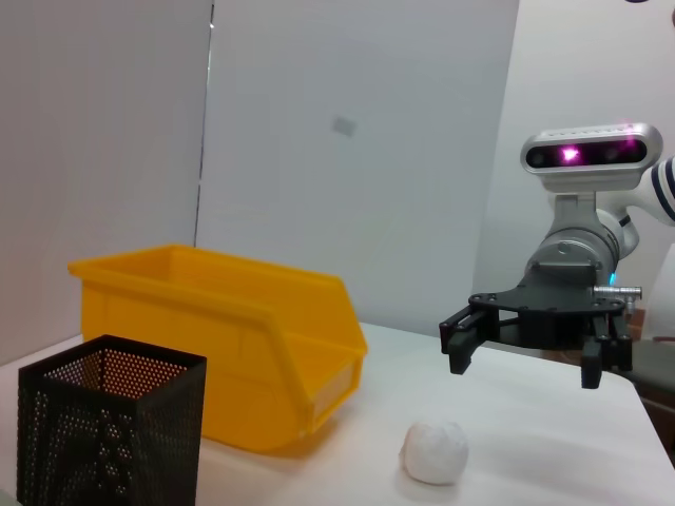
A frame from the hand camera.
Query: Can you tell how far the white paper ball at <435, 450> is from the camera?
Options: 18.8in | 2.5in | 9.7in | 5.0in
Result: 18.8in
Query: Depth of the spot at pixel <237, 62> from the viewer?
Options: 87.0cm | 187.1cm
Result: 87.0cm
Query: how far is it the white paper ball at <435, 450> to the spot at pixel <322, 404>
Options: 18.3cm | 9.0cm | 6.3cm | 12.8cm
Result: 9.0cm
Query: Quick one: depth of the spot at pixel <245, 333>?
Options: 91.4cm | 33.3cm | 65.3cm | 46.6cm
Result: 46.6cm
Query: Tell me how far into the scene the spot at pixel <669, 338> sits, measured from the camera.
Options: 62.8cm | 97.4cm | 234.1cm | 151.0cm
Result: 234.1cm
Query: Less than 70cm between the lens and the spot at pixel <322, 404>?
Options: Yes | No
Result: Yes
